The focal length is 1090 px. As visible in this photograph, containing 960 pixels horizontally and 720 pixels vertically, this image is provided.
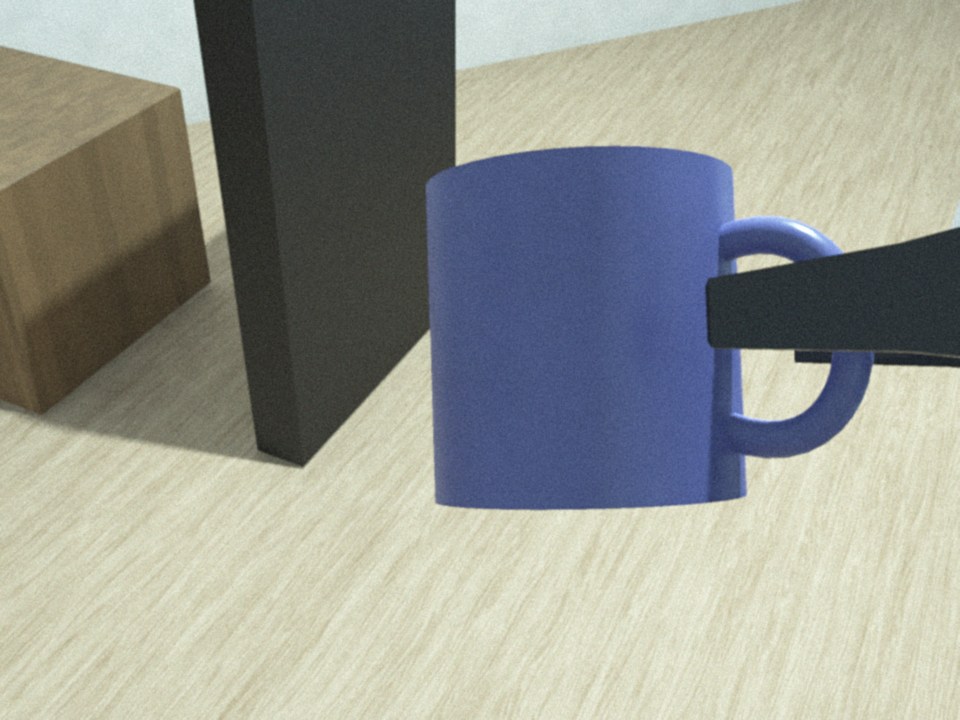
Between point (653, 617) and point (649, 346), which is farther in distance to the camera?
point (653, 617)

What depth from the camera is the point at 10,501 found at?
1.468 m

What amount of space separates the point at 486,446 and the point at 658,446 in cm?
4.3

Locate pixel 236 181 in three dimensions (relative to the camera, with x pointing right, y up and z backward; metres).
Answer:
(-0.285, 0.209, -1.282)

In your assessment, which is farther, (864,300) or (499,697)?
(499,697)

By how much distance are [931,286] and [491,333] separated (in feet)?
0.349

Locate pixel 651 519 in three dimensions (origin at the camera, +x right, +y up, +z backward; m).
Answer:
(0.229, -0.213, -1.460)

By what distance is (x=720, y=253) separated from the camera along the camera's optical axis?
289 millimetres

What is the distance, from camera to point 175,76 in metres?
2.333

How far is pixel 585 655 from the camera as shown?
4.202 ft

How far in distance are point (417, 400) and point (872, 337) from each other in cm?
143.8

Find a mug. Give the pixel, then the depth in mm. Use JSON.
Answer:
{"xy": [601, 333], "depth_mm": 271}

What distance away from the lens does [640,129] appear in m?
2.420

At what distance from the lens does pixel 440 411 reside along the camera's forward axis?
29.8 cm

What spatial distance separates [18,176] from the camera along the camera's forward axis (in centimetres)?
144.3

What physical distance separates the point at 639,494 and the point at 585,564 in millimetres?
1152

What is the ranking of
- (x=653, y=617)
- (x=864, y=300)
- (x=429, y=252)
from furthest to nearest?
(x=653, y=617) → (x=429, y=252) → (x=864, y=300)

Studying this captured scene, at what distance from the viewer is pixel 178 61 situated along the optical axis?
2.318 meters
